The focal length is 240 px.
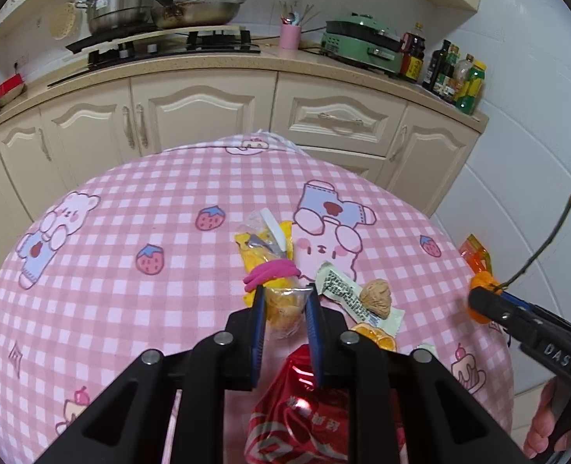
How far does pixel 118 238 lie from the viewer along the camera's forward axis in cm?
18.2

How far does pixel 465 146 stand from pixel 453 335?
2.984 ft

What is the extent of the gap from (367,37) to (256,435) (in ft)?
2.894

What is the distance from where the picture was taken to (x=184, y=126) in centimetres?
59.3

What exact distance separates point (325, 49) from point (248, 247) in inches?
36.19

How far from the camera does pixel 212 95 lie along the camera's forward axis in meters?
0.542

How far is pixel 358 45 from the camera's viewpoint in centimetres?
56.5

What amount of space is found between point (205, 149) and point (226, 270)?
18.5 centimetres

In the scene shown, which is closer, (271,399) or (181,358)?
(181,358)

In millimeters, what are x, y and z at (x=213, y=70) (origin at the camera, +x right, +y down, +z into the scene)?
(-182, -411, 491)

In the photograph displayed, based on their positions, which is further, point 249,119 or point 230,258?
point 249,119

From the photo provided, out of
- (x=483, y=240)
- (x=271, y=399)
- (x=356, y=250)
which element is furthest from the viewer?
(x=483, y=240)

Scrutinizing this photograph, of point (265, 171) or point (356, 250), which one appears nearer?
point (356, 250)

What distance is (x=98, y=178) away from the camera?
23.1 cm

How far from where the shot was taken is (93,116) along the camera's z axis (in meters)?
0.487

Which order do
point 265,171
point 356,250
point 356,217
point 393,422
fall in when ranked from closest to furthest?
point 393,422
point 356,250
point 356,217
point 265,171

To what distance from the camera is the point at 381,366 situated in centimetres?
6.1

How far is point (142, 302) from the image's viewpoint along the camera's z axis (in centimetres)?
14.9

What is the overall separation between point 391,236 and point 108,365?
0.275 m

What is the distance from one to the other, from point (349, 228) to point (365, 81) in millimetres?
546

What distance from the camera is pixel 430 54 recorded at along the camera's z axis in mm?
680

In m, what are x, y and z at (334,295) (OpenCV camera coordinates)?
(0.036, 0.047, 0.171)

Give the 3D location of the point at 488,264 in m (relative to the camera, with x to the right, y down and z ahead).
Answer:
(0.783, 0.127, 0.673)
